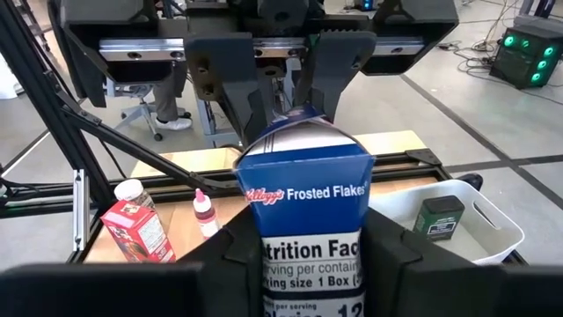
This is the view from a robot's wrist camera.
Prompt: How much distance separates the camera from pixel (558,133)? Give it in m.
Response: About 2.170 m

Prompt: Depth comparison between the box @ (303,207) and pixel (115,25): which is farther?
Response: Pixel (115,25)

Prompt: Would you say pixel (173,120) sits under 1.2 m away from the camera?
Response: No

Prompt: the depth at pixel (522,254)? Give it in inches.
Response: About 54.3 in

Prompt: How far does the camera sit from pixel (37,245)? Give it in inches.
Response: About 63.1 in

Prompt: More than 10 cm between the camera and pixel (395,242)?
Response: No

